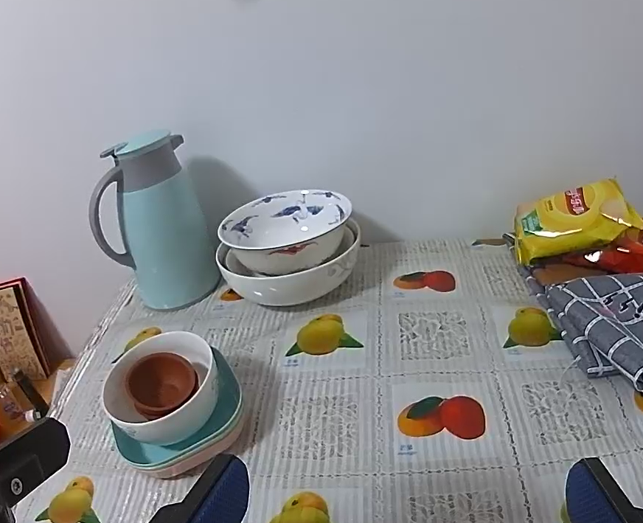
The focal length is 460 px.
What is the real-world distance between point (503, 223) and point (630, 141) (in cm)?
26.7

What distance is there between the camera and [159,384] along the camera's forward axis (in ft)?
1.395

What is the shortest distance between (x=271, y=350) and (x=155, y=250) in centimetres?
22.2

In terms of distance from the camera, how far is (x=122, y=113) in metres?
0.650

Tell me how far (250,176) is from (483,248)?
1.221 ft

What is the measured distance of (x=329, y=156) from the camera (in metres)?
0.670

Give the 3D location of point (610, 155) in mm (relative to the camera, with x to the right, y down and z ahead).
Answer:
(455, -194, 620)

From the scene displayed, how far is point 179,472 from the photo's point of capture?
37.6 cm

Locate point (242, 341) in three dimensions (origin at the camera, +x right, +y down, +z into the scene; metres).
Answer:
(-0.098, 0.095, 0.544)

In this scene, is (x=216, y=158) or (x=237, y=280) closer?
(x=237, y=280)

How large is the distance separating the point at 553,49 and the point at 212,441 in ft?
2.186

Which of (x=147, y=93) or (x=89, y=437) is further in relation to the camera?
(x=147, y=93)

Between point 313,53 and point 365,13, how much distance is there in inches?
3.59

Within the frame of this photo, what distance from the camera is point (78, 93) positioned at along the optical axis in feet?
2.077

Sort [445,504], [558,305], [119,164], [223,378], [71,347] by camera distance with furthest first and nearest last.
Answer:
[71,347] > [119,164] > [558,305] > [223,378] > [445,504]

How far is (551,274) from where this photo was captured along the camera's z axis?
55.9 cm

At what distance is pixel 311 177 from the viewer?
68.9 centimetres

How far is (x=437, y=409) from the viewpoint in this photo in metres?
0.409

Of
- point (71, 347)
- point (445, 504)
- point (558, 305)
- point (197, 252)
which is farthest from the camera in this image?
point (71, 347)

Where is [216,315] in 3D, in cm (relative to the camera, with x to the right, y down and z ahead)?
(-14.3, 6.9, 60.4)

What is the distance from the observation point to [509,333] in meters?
0.487

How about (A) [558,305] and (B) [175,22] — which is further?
(B) [175,22]

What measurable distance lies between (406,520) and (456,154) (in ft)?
1.703
